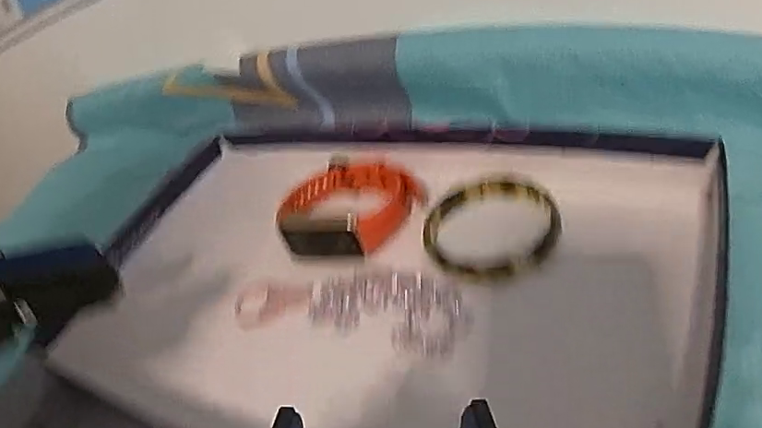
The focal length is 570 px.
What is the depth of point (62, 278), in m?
0.182
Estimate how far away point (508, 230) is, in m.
0.247
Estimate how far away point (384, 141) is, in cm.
29.3
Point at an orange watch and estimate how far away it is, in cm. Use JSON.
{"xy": [311, 233], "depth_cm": 25.9}
